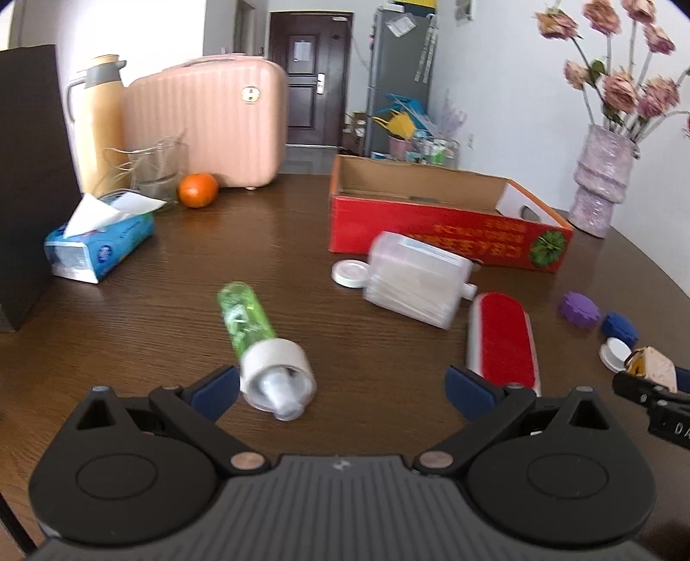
Input: Between the spot at (217, 452) and the spot at (137, 168), which is further from where the shot was taken?
[A] the spot at (217, 452)
[B] the spot at (137, 168)
Output: [B] the spot at (137, 168)
Input: Estimate how far from the lens the spot at (388, 266) is.
[A] 582 millimeters
[B] 270 millimeters
[C] 125 millimeters
Output: [B] 270 millimeters
Input: How far from the camera would you say the spot at (485, 395) is?
[A] 101 millimeters
[B] 53 millimeters
[C] 28 millimeters
Output: [A] 101 millimeters
Input: Tell me the distance from the viewpoint to the spot at (490, 82).
[A] 975 millimeters
[B] 682 millimeters
[C] 1393 millimeters
Output: [C] 1393 millimeters
Input: Is the spot at (203, 255) further away from the camera than the spot at (317, 229)?
[A] Yes
[B] No
Output: [B] No
